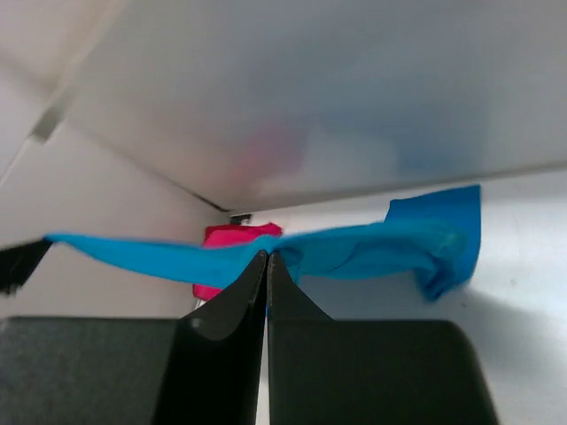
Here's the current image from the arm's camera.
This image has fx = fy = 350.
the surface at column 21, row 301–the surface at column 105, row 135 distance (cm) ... 43.4
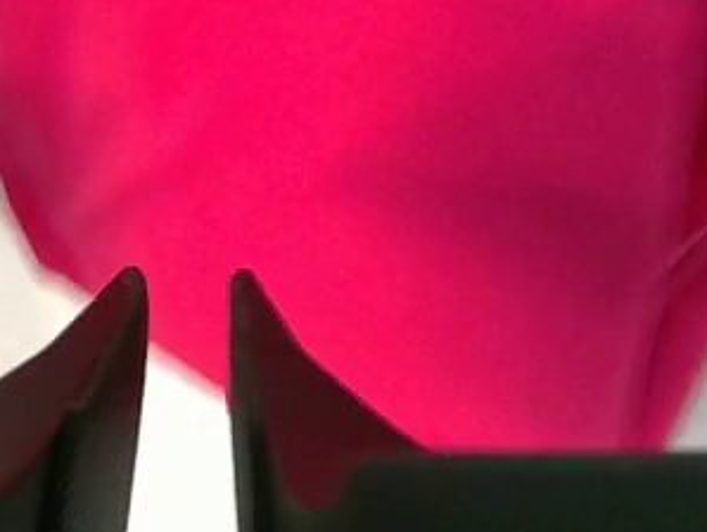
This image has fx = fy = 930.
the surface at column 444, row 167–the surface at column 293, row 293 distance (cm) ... 6.4
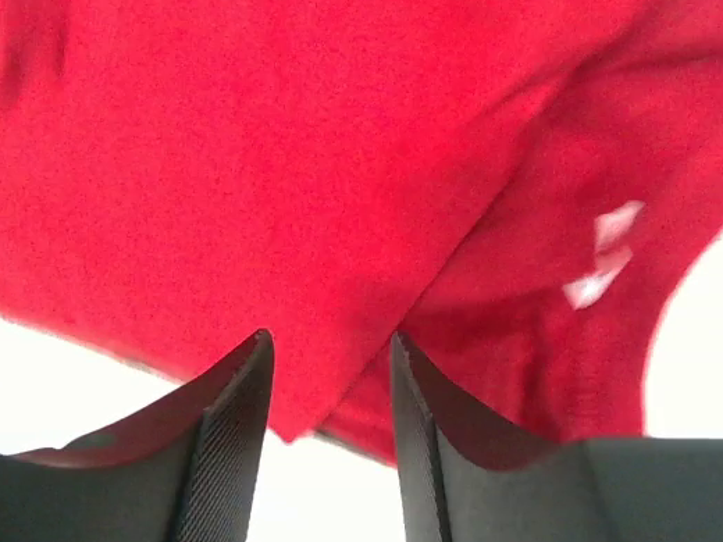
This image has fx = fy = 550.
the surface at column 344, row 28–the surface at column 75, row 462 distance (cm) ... 15.0
